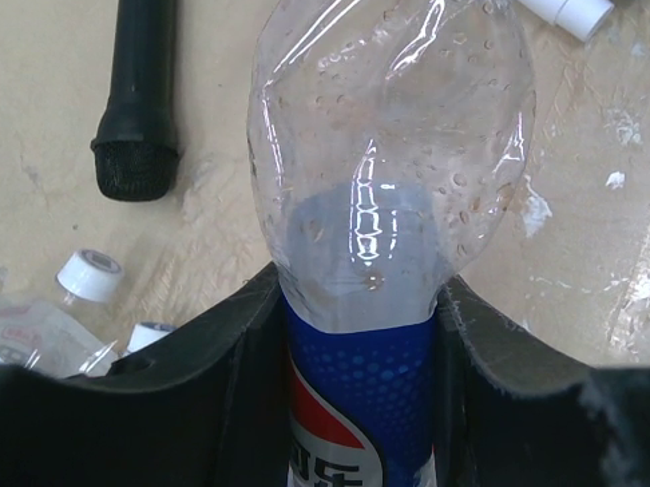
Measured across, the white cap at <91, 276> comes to 3 centimetres.
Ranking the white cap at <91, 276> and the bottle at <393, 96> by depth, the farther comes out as the white cap.
